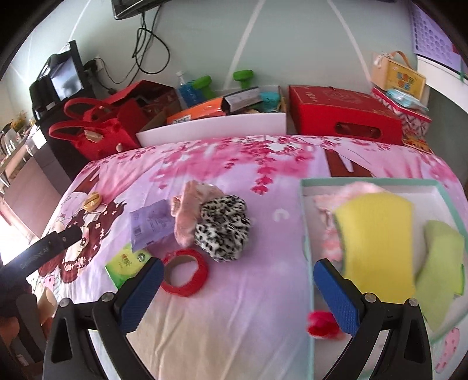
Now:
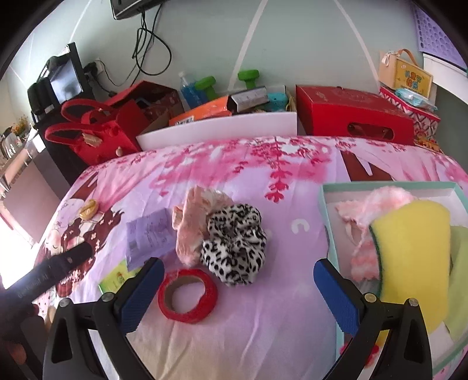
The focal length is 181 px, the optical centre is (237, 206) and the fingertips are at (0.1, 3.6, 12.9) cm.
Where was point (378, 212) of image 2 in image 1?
[346, 203]
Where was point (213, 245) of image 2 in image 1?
[204, 227]
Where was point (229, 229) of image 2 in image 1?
[219, 216]
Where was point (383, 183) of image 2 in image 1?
[361, 179]
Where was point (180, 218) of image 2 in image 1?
[178, 207]
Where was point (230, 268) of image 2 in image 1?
[218, 246]
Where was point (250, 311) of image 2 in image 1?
[236, 284]
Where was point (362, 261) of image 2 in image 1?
[332, 245]
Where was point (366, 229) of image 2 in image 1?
[333, 217]
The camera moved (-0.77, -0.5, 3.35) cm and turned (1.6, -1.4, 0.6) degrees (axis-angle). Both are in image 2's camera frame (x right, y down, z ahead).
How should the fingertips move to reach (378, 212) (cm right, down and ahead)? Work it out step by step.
In image 1: (346, 203)
Lens distortion: too large to triangulate
Estimated depth ≈ 11.9 cm
Right of the camera ≈ 12.1 cm
Down from the camera ≈ 0.5 cm
Offset = (right, down, depth) − fingertips = (12.1, 0.5, 11.9) − (0.1, 3.6, 12.9) = (12.0, -3.1, -1.0) cm
Between the fingers? no
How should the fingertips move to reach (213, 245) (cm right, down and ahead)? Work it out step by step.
In image 1: (204, 227)
Lens distortion: small
With the camera's turn undone = (204, 227) rotated by (-1.6, 1.4, -0.6) degrees = (209, 232)
Shift in y = 232 − 245 = -13 px
Pixels from centre = 232 − 206 = 26 px
Depth = (focal length × move down − pixels from centre × move ahead) ÷ shift = (181 × (-0.5) − 26 × 3.35) ÷ (-13) = (-90.5 − 87.1) ÷ (-13) = -177.6 ÷ (-13) = 13.7 cm
Right of the camera = (x − centre x) × depth ÷ focal length = (213 − 237) × 13.7 ÷ 181 = -1.8 cm
Down from the camera = (y − centre y) × depth ÷ focal length = (245 − 206) × 13.7 ÷ 181 = 3.0 cm
Offset = (right, down, depth) − fingertips = (-1.8, 3.0, 13.7) − (0.1, 3.6, 12.9) = (-1.9, -0.6, 0.8) cm
Between the fingers? maybe
